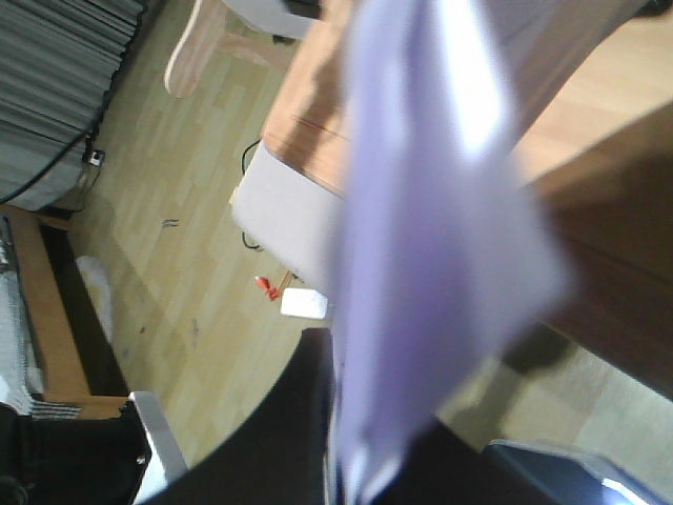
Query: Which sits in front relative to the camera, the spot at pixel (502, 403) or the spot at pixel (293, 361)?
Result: The spot at pixel (293, 361)
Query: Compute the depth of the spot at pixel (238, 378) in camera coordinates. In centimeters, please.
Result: 173.1 centimetres
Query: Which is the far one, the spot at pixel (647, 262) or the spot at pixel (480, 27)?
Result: The spot at pixel (647, 262)
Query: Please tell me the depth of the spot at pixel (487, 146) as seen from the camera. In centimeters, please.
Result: 16.0 centimetres
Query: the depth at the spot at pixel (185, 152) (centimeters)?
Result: 256.8 centimetres
